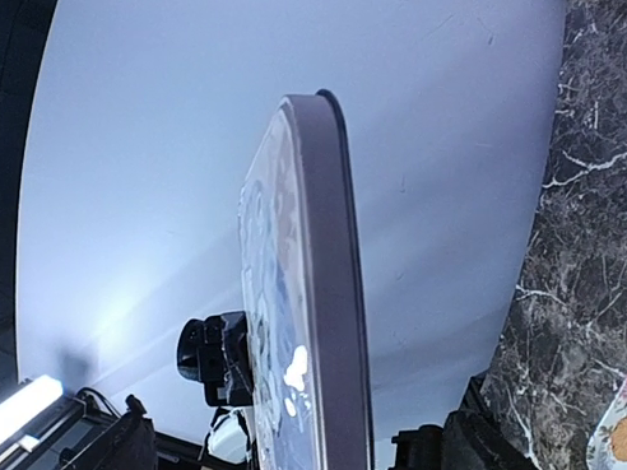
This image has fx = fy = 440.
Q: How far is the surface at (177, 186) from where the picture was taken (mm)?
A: about 715mm
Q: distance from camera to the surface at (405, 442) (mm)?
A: about 529mm
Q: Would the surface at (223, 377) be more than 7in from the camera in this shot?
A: yes
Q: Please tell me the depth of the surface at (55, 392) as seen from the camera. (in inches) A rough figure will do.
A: about 28in
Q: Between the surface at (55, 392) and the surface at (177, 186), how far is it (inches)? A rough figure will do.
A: about 19in
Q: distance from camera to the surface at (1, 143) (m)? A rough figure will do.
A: about 2.57m
